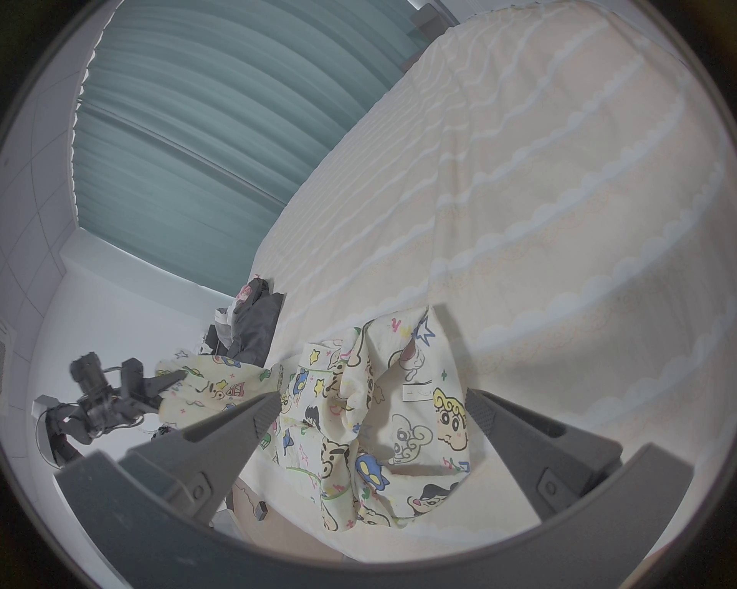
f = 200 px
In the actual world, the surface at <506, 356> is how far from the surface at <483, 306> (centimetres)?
The segment joining the surface at <506, 356> and the surface at <483, 306> has a length of 4 cm.
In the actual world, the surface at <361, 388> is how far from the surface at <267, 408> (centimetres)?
The segment joining the surface at <361, 388> and the surface at <267, 408> has a length of 9 cm.
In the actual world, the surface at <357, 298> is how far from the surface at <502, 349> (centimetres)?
The segment joining the surface at <357, 298> and the surface at <502, 349> has a length of 19 cm.
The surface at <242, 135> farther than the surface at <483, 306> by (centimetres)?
With the surface at <483, 306> set to zero depth, the surface at <242, 135> sits at 86 cm.
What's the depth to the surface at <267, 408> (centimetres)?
Seen from the camera, the surface at <267, 408> lies at a depth of 8 cm.
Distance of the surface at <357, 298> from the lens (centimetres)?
The camera's distance to the surface at <357, 298> comes out to 28 cm.
